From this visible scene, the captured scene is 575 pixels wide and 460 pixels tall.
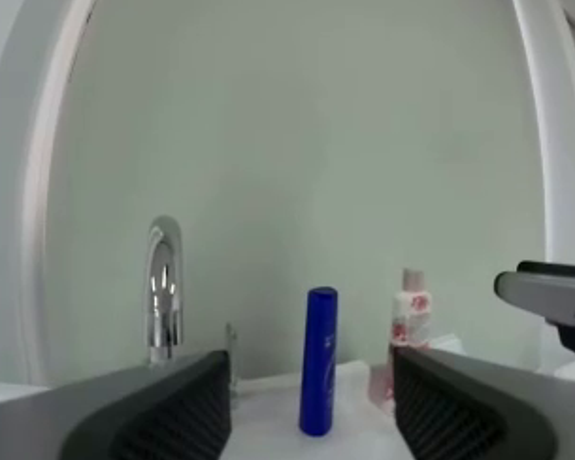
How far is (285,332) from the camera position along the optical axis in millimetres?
525

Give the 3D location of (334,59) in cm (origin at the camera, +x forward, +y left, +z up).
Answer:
(56.3, -10.1, 38.0)

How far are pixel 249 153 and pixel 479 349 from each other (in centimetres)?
83.1

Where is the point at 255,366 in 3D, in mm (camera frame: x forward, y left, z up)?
(504, 62, -255)

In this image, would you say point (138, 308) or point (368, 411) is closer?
point (368, 411)

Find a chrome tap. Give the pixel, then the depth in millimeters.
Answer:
[163,291], 157 millimeters

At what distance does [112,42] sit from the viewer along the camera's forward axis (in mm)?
428

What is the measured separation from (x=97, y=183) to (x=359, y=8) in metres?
0.710

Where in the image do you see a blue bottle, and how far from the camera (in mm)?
[319, 362], 302 mm

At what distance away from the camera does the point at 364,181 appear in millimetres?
581

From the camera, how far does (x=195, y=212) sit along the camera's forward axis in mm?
480

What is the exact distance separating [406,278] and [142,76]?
0.557 m

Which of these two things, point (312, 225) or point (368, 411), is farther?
point (312, 225)

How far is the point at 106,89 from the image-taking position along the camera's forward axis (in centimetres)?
43.1

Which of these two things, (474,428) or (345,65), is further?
(345,65)

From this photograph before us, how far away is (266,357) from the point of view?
0.512 metres

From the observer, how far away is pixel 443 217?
0.653 metres

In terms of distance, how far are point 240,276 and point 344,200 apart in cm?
25.3

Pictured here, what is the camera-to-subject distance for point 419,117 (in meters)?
0.634
